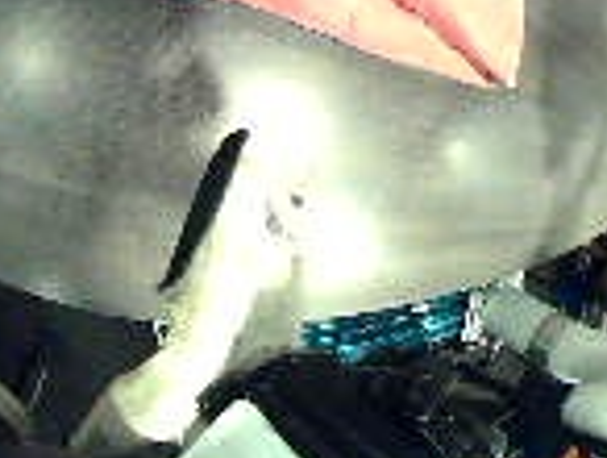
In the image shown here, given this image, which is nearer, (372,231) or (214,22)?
(214,22)

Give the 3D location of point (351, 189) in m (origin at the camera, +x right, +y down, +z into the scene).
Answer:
(0.039, -0.032, 0.268)

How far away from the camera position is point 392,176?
10.73 inches

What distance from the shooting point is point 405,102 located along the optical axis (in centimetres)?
24.5

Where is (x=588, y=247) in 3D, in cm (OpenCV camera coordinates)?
(195.6, 30.6, 170.4)

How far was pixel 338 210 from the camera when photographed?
27.3 cm

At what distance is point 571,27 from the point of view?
24.3 centimetres

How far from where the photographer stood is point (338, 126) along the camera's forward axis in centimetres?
24.2

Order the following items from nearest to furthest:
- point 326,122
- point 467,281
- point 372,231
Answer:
point 326,122
point 372,231
point 467,281

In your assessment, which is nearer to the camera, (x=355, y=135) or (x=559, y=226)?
(x=355, y=135)

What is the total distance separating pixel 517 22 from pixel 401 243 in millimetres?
243

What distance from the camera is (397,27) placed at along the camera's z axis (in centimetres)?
18.7

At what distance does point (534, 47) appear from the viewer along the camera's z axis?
0.806 ft

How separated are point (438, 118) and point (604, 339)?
0.408 metres

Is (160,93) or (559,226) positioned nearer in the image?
(160,93)

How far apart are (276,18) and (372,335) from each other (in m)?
0.424

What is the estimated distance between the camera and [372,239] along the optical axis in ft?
0.968

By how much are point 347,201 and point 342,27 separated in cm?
14.2

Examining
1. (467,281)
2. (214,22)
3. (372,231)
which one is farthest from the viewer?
(467,281)

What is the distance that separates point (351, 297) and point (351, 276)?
0.025 m

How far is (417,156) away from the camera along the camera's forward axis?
0.270 metres

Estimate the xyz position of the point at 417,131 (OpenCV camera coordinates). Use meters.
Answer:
(0.099, -0.085, 0.259)

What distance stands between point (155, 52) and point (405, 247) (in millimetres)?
269
